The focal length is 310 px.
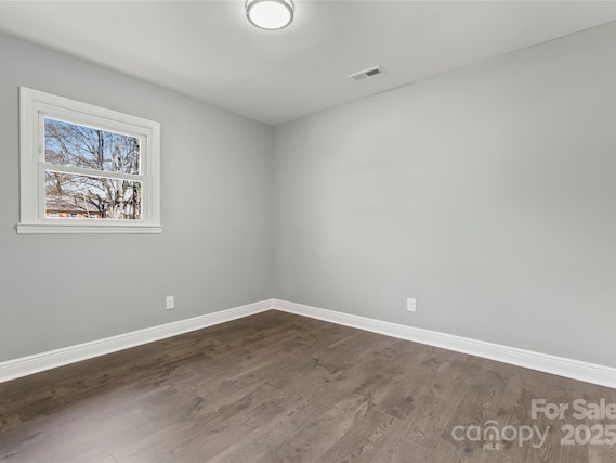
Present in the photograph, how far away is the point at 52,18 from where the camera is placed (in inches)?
80.8

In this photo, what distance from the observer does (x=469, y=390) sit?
2.17m

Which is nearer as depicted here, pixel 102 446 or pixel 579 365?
pixel 102 446

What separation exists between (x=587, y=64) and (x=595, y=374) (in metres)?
2.25

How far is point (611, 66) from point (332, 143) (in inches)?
93.3

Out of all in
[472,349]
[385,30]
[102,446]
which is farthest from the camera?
[472,349]

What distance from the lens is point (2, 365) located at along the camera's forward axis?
2.16 metres

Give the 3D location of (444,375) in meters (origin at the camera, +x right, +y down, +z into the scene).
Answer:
(1.03, 1.09, 2.38)

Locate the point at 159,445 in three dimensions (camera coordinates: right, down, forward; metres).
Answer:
(-0.77, 1.10, 1.56)

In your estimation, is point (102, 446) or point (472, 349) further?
point (472, 349)

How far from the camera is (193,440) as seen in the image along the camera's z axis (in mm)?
1603

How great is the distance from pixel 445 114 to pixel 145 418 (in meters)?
3.35

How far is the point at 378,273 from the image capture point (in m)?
3.38

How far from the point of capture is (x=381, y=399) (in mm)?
2040

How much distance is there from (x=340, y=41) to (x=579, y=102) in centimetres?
184

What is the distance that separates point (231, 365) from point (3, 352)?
5.39 feet

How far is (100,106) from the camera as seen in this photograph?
2658mm

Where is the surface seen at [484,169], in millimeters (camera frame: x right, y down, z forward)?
(1535, -539, 2750)

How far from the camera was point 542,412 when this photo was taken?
1927 millimetres

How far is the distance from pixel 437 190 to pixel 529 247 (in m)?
0.88

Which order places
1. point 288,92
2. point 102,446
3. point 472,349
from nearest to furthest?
point 102,446 → point 472,349 → point 288,92

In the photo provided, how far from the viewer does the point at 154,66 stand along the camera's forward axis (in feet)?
8.82

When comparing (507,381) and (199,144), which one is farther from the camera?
(199,144)
